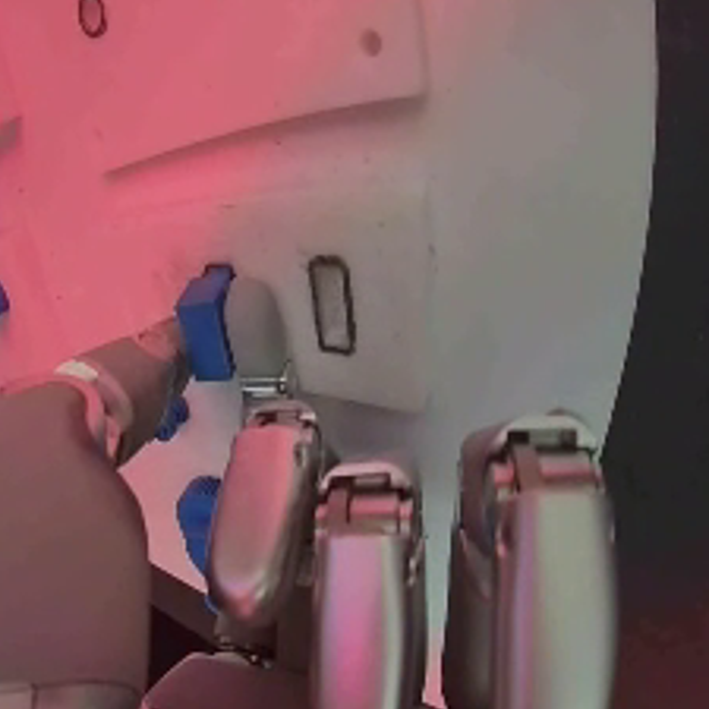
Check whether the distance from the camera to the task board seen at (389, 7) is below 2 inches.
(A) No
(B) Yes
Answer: A
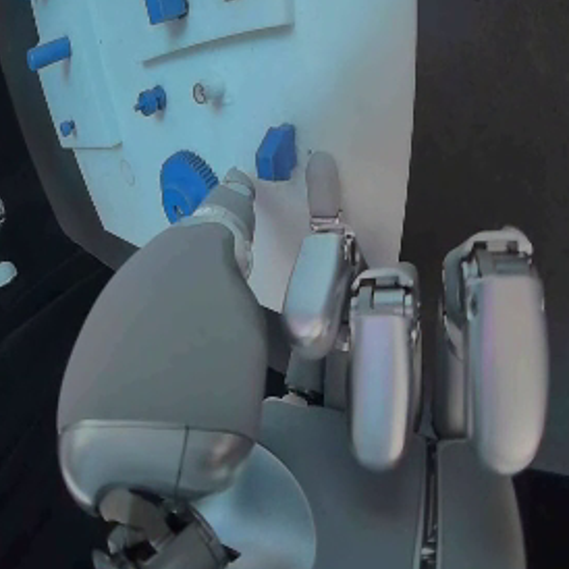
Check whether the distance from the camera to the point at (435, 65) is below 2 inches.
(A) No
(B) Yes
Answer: A
